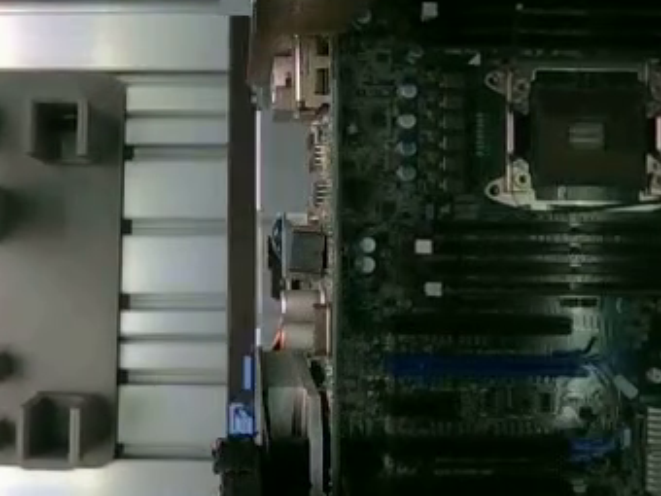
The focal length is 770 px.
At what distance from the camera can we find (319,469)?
13.8cm

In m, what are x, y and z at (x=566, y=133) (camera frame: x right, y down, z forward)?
(0.118, -0.058, 0.397)

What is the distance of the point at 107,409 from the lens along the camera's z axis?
391mm

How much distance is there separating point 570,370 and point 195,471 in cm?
19.9

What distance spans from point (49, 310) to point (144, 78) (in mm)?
132

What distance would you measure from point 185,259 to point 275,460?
10.48 inches

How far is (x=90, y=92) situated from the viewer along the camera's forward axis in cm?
39.4

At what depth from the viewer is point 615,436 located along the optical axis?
1.307 feet

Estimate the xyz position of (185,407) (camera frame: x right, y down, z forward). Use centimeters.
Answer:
(-7.6, 8.4, 39.8)

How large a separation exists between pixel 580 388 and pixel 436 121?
0.499 feet

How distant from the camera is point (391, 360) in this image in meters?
0.389

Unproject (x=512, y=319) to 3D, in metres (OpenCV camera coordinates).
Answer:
(0.090, 0.036, 0.394)

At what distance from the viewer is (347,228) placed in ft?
1.274

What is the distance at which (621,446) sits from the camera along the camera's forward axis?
39.9 cm

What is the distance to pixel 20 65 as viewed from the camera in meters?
0.395

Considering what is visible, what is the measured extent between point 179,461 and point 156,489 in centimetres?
1.9

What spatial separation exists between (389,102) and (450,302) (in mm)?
105

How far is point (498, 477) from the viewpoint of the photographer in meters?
0.393
